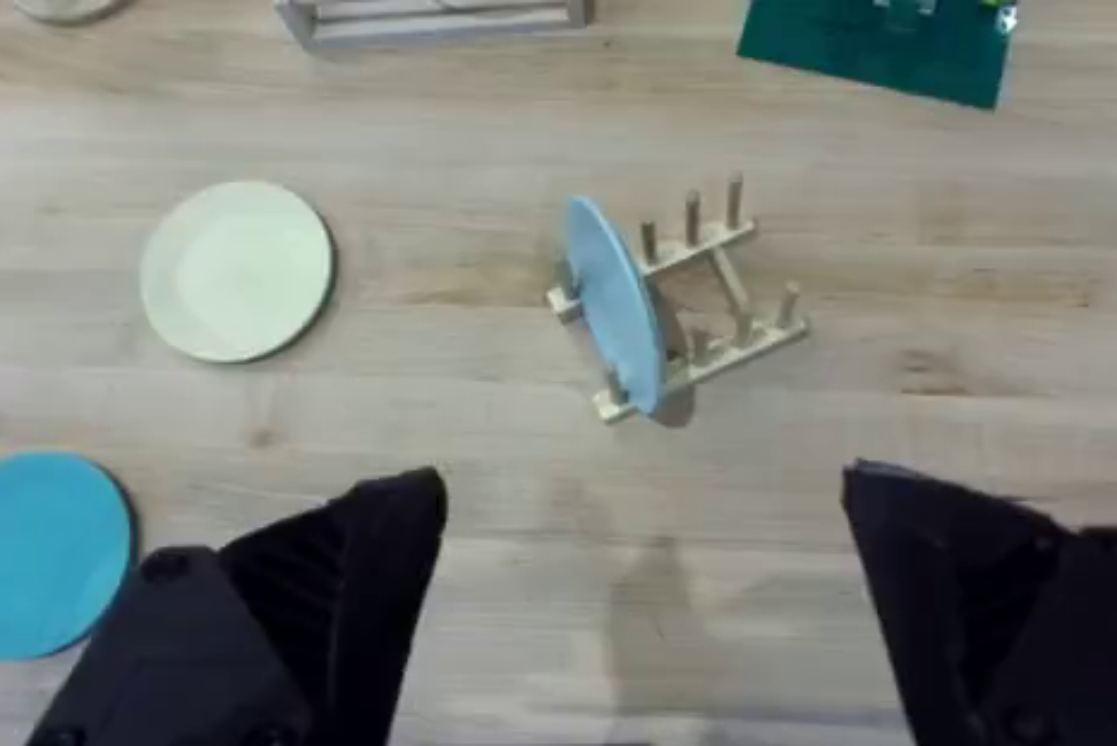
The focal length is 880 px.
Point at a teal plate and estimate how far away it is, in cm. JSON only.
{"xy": [27, 557], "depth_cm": 49.0}
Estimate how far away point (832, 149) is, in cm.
53.1
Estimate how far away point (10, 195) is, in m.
0.549
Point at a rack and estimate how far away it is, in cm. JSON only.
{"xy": [686, 313], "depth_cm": 51.1}
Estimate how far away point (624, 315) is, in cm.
43.9
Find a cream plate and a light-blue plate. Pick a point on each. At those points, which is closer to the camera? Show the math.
Cream plate: pixel (240, 272), depth ≈ 52.5 cm
Light-blue plate: pixel (610, 305), depth ≈ 45.8 cm
Comparison: 45.8 < 52.5
Closer to the camera: light-blue plate
